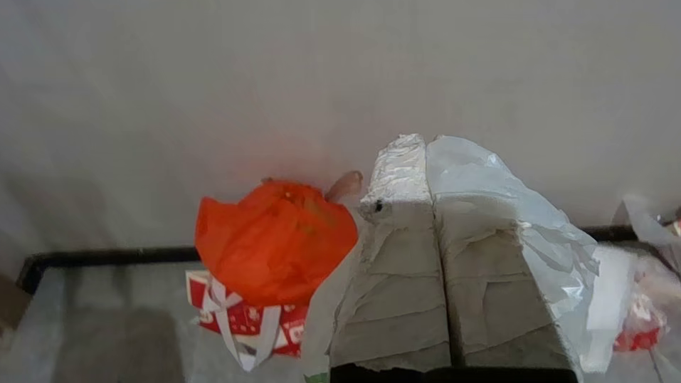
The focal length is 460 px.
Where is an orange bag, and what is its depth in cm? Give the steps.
Pixel: (277, 237)
Edges: (226, 287), (307, 186)
Span in the image = sqrt((307 - 226)**2 + (287 - 186)**2) = 129 px
True span ~ 19.2 cm
Depth = focal length * true span / span in the image = 460 * 19.2 / 129 = 68.5 cm
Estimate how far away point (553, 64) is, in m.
0.62
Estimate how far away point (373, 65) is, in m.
0.61
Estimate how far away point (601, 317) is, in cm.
73.6
